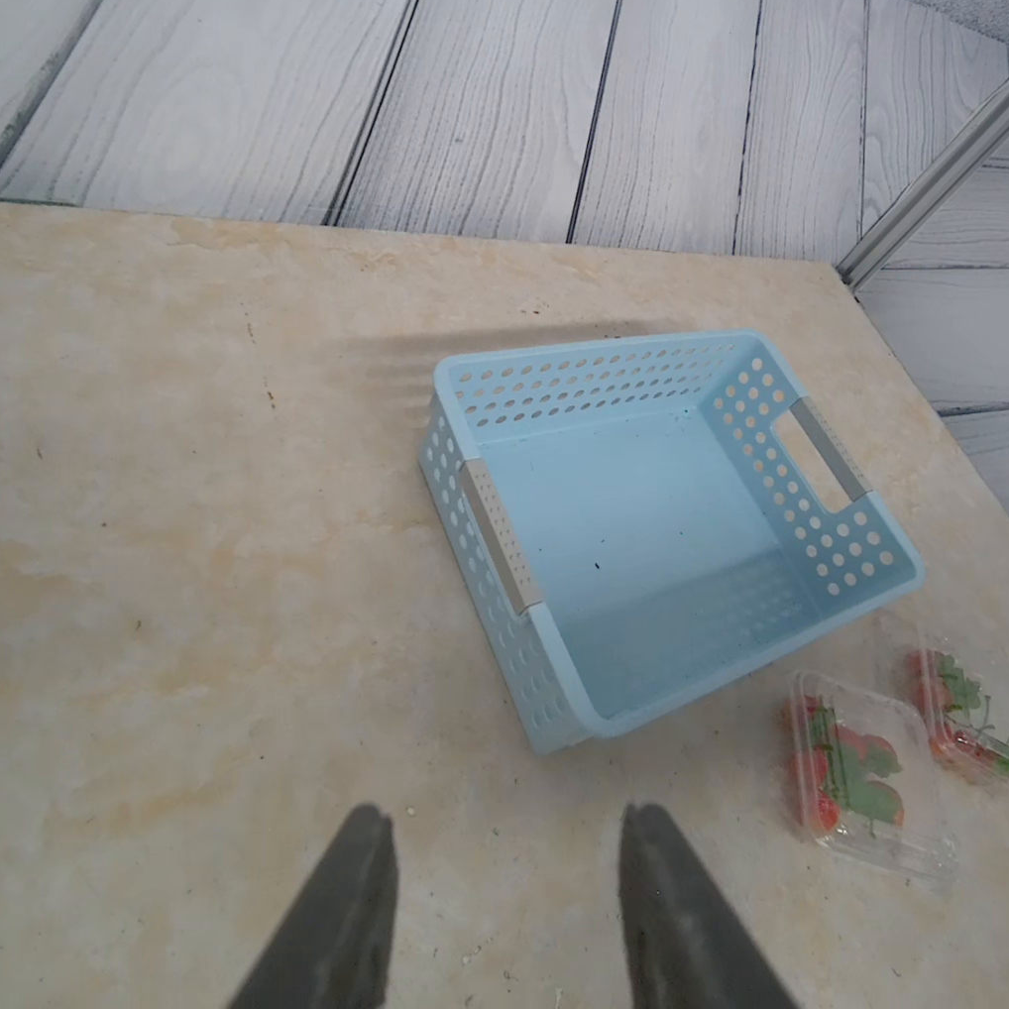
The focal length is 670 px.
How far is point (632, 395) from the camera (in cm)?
50.5
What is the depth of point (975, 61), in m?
0.675
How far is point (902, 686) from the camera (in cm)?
48.9
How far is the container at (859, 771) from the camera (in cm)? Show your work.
True span ≈ 10.0 cm
Opposite edges: (844, 854), (902, 702)
Apparent span = √((902 − 844)² + (854 − 702)²) = 163 px
Distance from the camera = focal length × true span ÷ apparent span = 670 × 10.0 ÷ 163 = 41.1 cm
